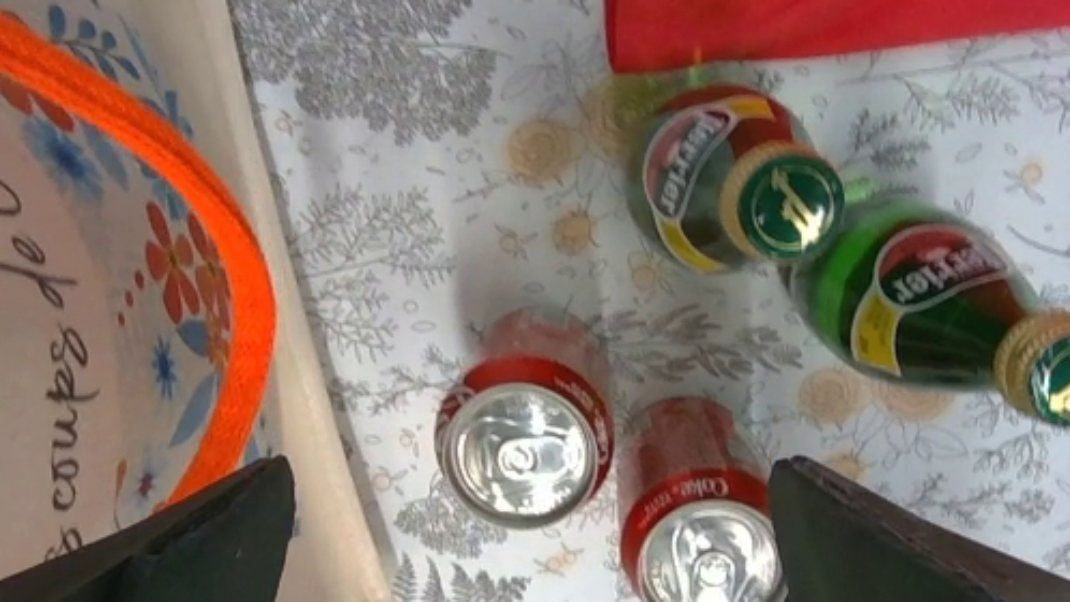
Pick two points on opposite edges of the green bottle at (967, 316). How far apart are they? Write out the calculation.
Real span ≈ 4.6 cm
Edge pixels: (915, 383), (1010, 261)
Apparent span = √((1010 - 915)² + (383 - 261)²) = 155 px
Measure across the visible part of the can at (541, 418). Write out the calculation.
Real span ≈ 6.2 cm
Edge pixels: (437, 418), (611, 418)
Apparent span = 611 - 437 = 174 px
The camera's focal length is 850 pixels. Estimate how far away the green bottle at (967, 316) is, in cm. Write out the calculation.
Distance = focal length × real span / apparent span = 850 × 4.6 / 155 = 25.2 cm
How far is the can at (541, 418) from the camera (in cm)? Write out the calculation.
Distance = focal length × real span / apparent span = 850 × 6.2 / 174 = 30.3 cm
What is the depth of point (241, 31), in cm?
37.4
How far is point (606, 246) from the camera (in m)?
0.387
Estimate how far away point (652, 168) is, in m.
0.273
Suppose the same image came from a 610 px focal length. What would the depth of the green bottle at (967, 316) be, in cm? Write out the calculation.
Distance = focal length × real span / apparent span = 610 × 4.6 / 155 = 18.1 cm
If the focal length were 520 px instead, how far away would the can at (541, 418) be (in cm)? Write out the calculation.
Distance = focal length × real span / apparent span = 520 × 6.2 / 174 = 18.5 cm
